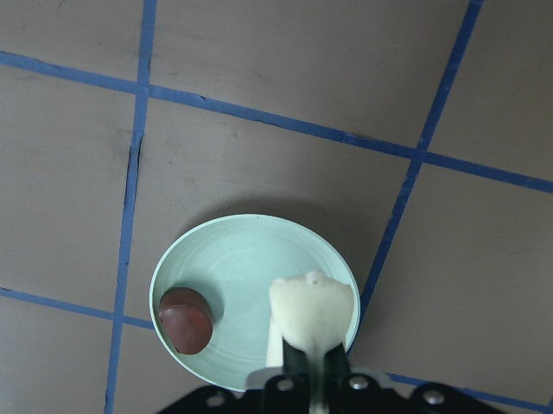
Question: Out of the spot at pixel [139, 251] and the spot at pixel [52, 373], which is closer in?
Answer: spot at pixel [139, 251]

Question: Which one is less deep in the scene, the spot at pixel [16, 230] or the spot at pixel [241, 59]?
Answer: spot at pixel [241, 59]

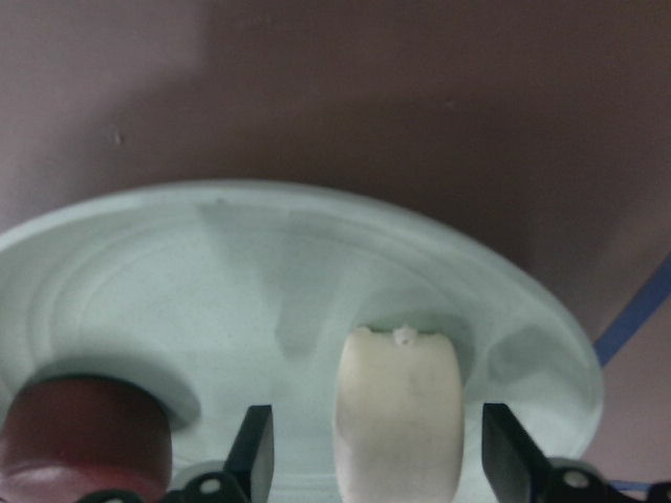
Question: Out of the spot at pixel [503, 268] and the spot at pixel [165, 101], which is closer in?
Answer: spot at pixel [165, 101]

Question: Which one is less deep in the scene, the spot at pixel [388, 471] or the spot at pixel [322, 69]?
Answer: spot at pixel [322, 69]

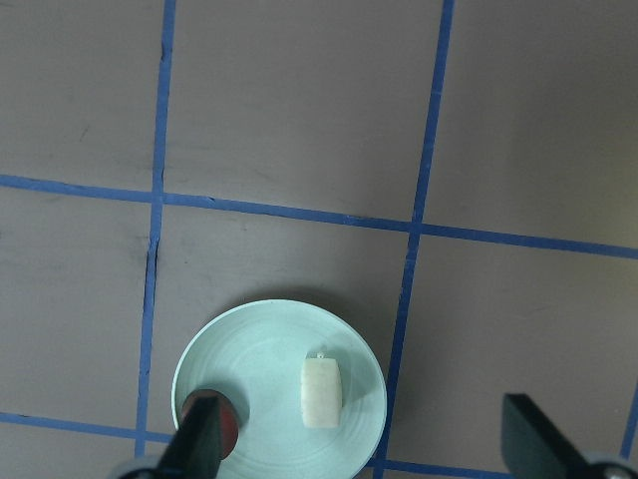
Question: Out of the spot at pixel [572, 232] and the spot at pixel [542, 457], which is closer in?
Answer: spot at pixel [542, 457]

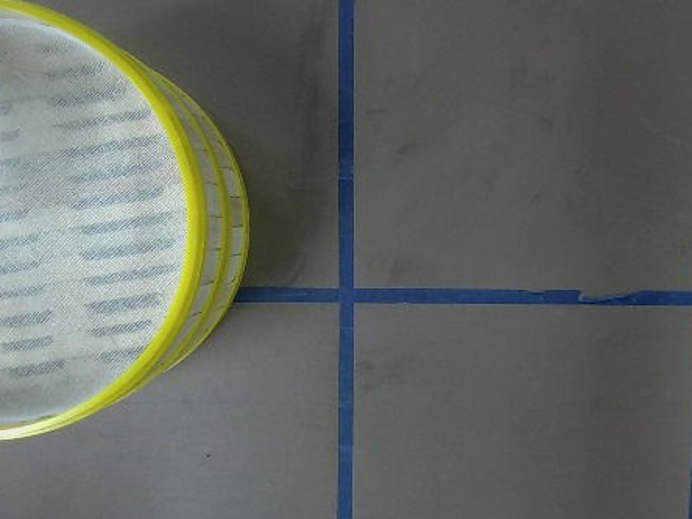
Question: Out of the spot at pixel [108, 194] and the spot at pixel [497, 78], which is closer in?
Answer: spot at pixel [108, 194]

